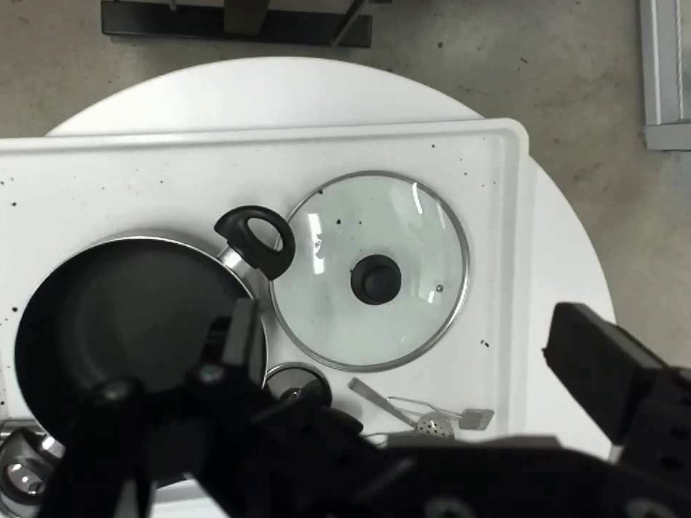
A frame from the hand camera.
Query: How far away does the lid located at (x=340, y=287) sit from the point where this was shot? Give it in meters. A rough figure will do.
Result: 0.65 m
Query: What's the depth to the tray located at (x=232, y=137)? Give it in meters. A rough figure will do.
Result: 0.59 m
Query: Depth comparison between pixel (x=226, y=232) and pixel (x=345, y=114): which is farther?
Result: Pixel (x=345, y=114)
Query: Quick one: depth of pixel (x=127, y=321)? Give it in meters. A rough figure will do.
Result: 0.61 m
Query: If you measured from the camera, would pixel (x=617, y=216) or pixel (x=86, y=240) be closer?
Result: Pixel (x=86, y=240)
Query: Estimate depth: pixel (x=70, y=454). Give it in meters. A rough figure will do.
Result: 0.09 m
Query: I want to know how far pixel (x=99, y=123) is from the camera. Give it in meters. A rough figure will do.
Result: 0.57 m
